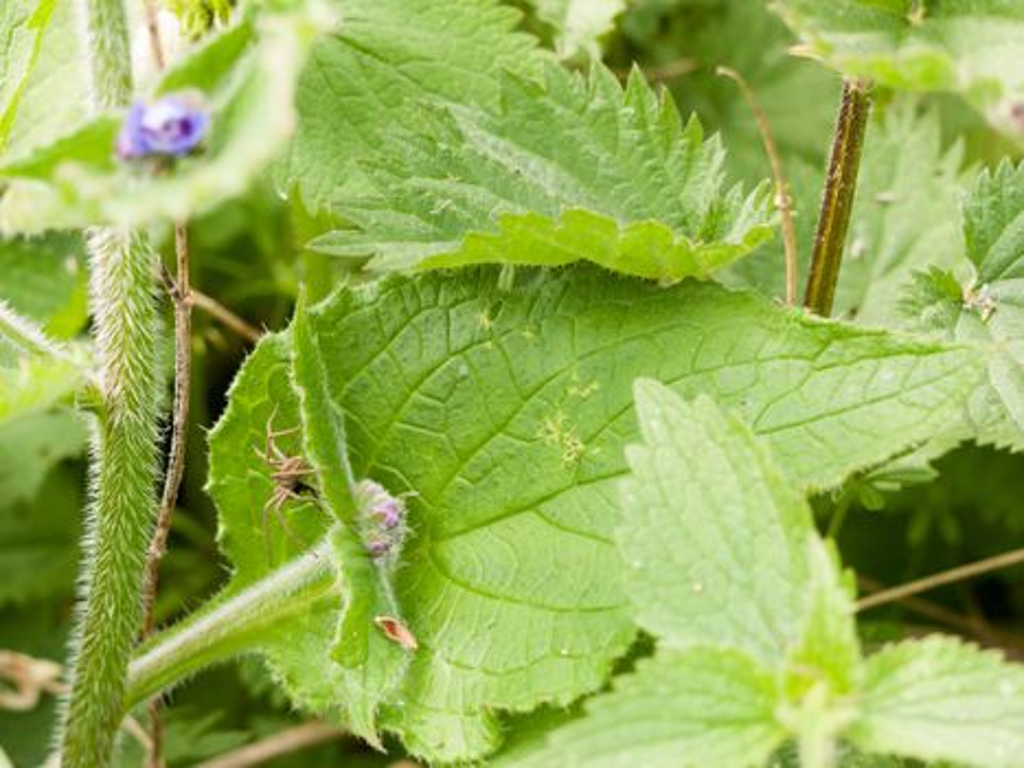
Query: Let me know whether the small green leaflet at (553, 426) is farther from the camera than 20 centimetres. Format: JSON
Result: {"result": true}
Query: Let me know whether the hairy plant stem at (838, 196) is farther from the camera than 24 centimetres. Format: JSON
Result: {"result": true}
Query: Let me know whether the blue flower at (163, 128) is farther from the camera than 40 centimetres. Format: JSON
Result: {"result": false}
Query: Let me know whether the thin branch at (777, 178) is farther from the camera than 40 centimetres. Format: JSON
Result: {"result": false}
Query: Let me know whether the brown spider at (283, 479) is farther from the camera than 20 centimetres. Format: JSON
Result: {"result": true}
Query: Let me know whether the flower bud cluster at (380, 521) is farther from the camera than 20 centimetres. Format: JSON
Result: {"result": true}
